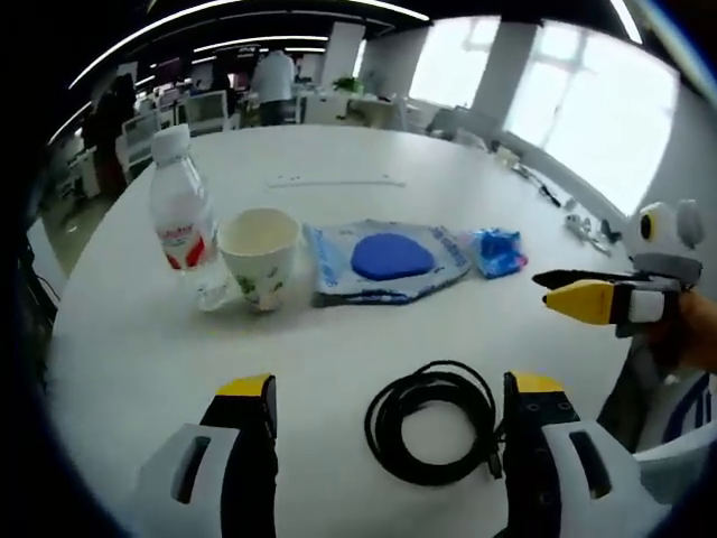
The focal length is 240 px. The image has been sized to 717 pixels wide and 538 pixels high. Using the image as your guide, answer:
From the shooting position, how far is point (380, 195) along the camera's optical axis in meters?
0.432

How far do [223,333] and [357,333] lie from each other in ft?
0.438

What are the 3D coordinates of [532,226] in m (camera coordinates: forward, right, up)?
(0.526, 0.396, 0.131)

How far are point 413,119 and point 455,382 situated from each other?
131.52 inches

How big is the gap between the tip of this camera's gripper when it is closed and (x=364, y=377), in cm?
7.9

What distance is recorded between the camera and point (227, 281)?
0.227 m

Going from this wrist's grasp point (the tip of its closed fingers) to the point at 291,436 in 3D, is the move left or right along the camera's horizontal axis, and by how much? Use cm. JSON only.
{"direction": "left", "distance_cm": 6.6}

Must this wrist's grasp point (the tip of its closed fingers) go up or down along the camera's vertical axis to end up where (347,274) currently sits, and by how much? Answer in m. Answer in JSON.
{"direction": "up", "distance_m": 0.054}

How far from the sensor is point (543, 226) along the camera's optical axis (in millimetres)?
559

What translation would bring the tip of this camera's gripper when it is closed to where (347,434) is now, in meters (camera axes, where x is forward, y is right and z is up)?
(0.031, -0.024, -0.072)

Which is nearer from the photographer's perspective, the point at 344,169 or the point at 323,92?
the point at 344,169

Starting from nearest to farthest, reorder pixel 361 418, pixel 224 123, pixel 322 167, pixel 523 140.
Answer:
pixel 361 418, pixel 322 167, pixel 224 123, pixel 523 140

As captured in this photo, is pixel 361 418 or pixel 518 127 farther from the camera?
pixel 518 127

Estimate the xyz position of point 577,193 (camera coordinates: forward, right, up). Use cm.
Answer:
(151.8, 177.8, 76.0)

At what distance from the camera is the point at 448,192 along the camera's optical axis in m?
0.523

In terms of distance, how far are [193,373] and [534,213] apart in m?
0.846

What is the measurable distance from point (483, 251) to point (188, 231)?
0.367m

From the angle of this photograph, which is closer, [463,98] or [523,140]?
[523,140]

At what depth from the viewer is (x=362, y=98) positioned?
7.907 ft

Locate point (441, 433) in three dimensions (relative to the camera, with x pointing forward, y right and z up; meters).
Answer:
(0.167, 0.051, -0.133)

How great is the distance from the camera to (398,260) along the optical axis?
0.293m

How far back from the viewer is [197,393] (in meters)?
0.139

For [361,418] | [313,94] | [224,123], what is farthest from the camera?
[313,94]

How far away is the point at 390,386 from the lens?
0.187 m

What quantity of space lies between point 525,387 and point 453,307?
0.185m

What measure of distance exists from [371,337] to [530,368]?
0.634 feet

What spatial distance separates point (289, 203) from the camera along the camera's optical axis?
14.03 inches
